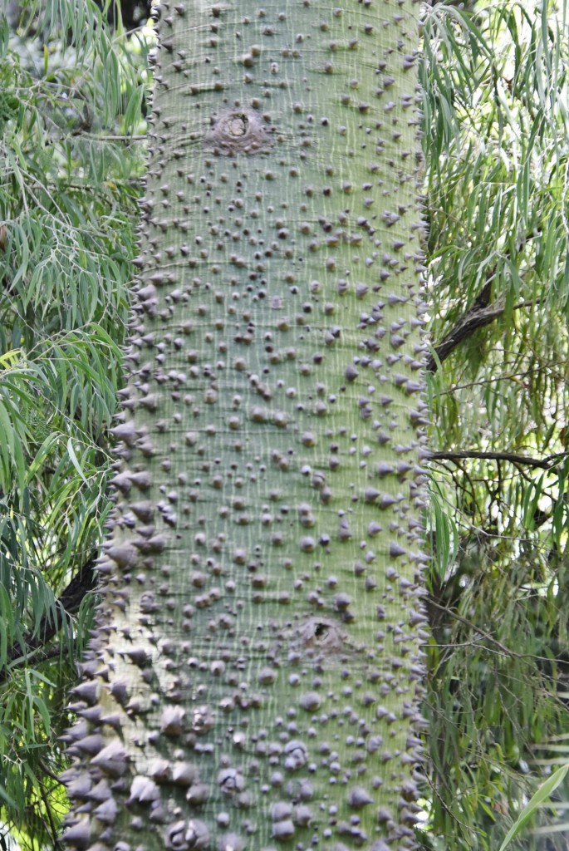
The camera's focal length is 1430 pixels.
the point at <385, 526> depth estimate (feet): 7.4
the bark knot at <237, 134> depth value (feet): 7.6
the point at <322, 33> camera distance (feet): 7.7
